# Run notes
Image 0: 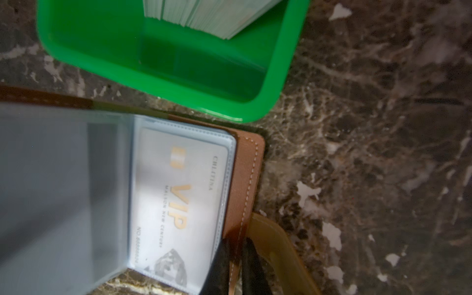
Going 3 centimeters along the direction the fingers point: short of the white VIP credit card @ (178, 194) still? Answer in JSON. {"result": false}
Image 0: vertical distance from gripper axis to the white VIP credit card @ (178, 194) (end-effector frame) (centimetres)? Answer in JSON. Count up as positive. {"up_cm": 2.6}
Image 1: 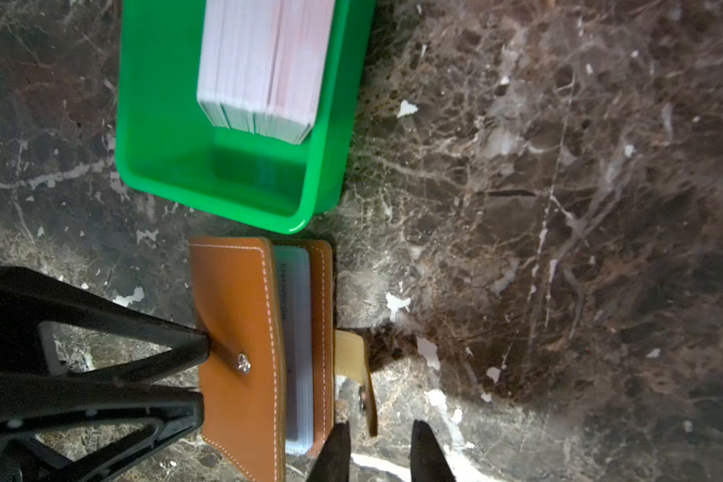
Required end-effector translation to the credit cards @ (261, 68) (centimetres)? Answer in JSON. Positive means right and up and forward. {"right_cm": -3.6, "up_cm": 10.0, "forward_cm": 5.0}
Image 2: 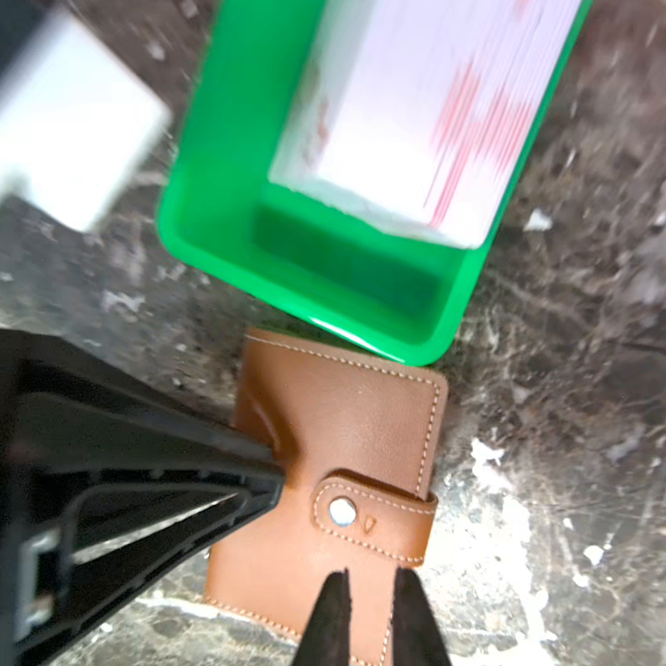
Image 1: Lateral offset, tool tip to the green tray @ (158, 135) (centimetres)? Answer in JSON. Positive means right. {"right_cm": -9.6}
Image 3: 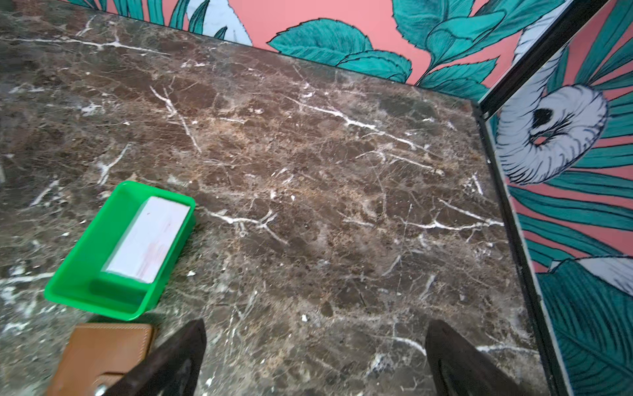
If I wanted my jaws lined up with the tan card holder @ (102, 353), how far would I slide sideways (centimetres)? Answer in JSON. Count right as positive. {"right_cm": -21.1}
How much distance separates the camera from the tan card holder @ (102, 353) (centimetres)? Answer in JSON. {"result_cm": 22.2}
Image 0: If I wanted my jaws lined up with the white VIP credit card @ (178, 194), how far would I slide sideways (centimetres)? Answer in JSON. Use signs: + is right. {"right_cm": -3.0}
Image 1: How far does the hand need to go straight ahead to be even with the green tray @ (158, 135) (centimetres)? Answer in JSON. {"result_cm": 8.1}
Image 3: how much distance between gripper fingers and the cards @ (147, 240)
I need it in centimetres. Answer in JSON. {"result_cm": 23.5}
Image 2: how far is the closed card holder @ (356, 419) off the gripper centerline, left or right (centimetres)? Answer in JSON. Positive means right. {"right_cm": -0.2}
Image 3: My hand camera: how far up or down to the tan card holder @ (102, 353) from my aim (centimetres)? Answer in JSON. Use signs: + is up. {"up_cm": -13.6}
